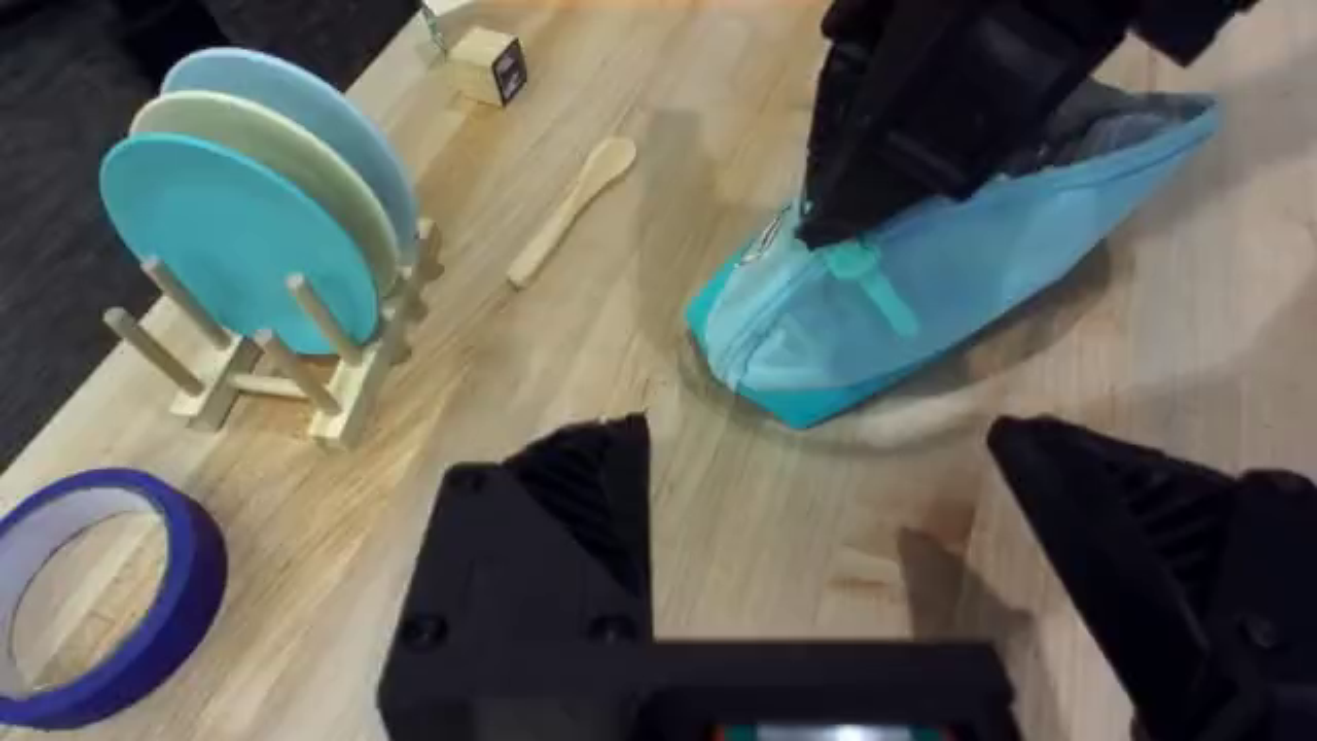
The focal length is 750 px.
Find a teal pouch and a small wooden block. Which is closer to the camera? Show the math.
Teal pouch: pixel (927, 268), depth ≈ 27.6 cm
Small wooden block: pixel (490, 62), depth ≈ 42.4 cm
Depths: 27.6 < 42.4
Closer: teal pouch
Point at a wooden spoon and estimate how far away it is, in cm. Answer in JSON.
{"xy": [603, 165], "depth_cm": 40.9}
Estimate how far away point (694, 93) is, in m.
0.440
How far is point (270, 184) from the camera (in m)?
0.271
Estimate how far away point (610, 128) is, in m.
0.430
